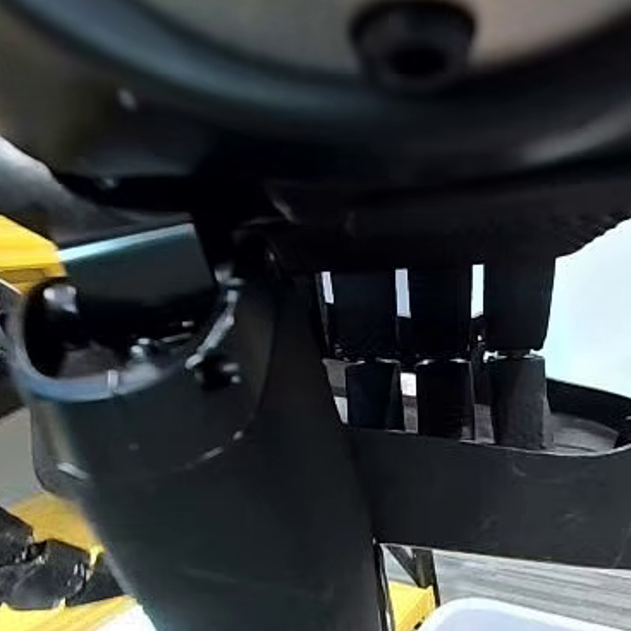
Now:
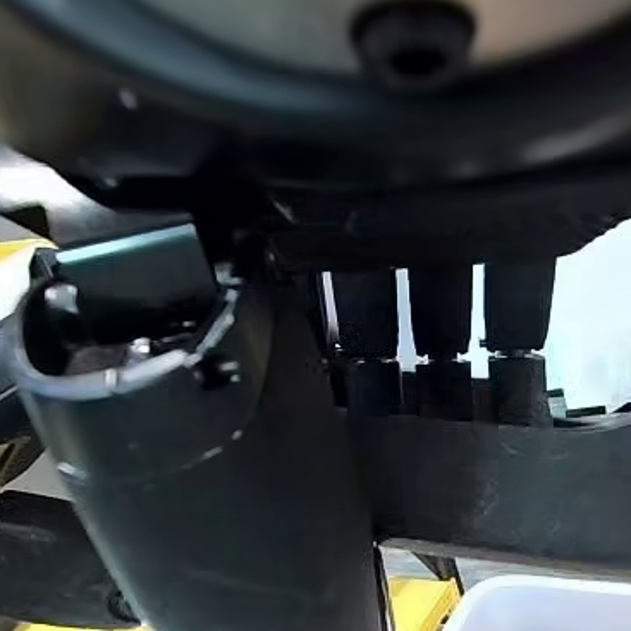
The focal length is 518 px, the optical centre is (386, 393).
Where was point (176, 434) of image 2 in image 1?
on the gripper
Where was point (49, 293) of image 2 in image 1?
on the gripper
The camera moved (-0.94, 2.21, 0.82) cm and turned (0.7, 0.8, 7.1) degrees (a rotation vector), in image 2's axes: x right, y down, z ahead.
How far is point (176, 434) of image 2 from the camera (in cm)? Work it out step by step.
Match in image 1: it moves with the camera, so can't triangulate
Depth by eye ≈ 6.1 cm
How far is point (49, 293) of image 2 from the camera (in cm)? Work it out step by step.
Match in image 1: it moves with the camera, so can't triangulate
Depth by eye ≈ 6.5 cm
